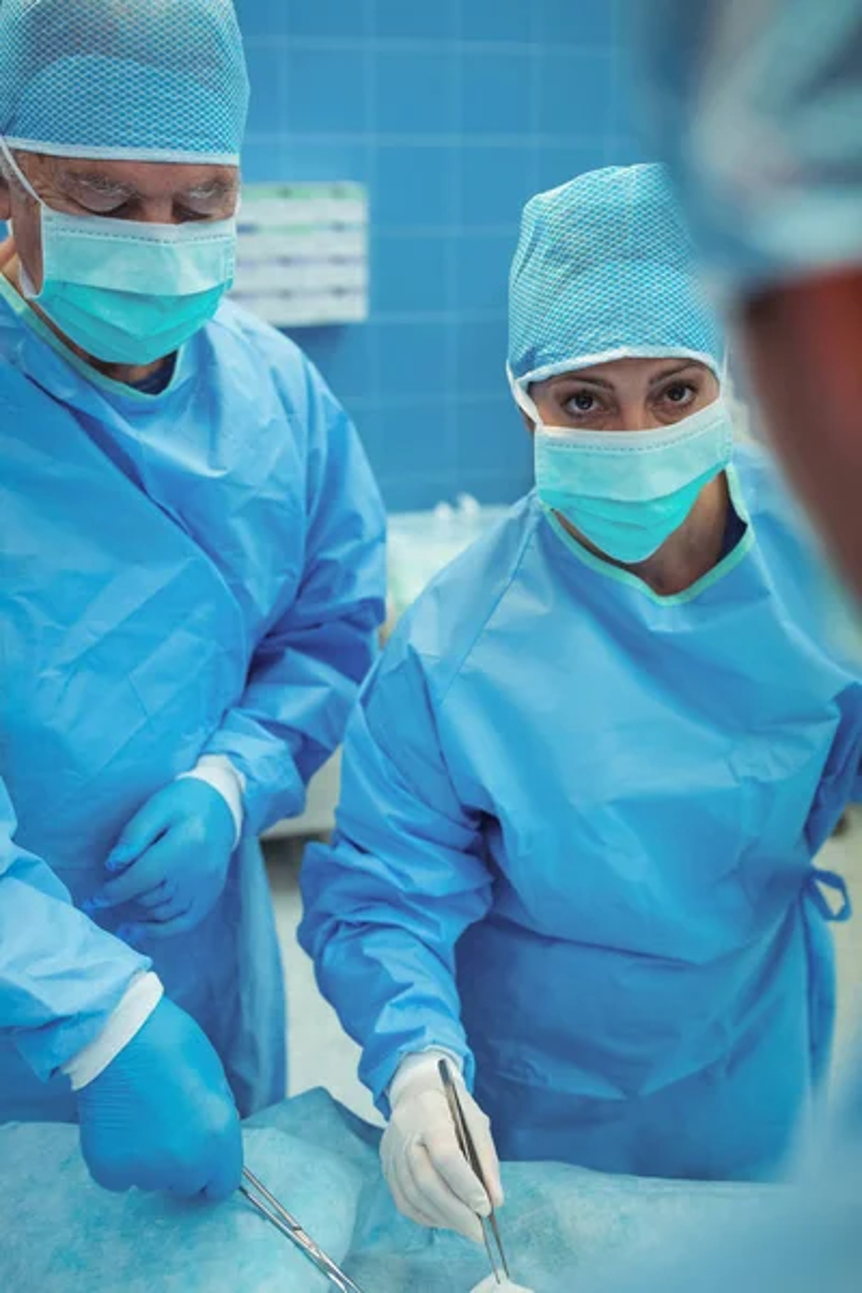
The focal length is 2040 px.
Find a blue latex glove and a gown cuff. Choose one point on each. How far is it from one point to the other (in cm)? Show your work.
Blue latex glove: at (162, 1115), depth ≈ 148.5 cm
Gown cuff: at (117, 1031), depth ≈ 149.5 cm
Gap across the image ≈ 6.9 cm
Depth gap = 149.5 - 148.5 = 1.0 cm
Distance = √(gap across the image² + depth gap²) = √(6.9² + 1.0²) = 7.0 cm
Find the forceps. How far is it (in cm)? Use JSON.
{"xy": [477, 1169], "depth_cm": 148.7}
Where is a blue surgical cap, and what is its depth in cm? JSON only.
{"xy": [606, 279], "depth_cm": 155.3}
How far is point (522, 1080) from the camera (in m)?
1.708
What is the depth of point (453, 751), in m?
1.599
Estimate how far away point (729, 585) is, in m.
1.612
